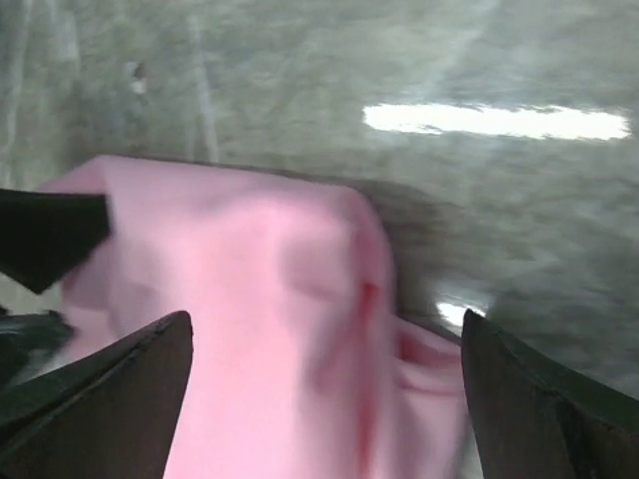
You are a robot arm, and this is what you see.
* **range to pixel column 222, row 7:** 19.5 cm
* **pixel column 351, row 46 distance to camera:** 16.1 cm
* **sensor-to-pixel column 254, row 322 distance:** 18.3 cm
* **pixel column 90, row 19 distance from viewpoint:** 25.6 cm
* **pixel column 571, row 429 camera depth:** 7.4 cm
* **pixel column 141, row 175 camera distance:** 23.1 cm
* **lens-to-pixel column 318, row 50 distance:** 17.0 cm
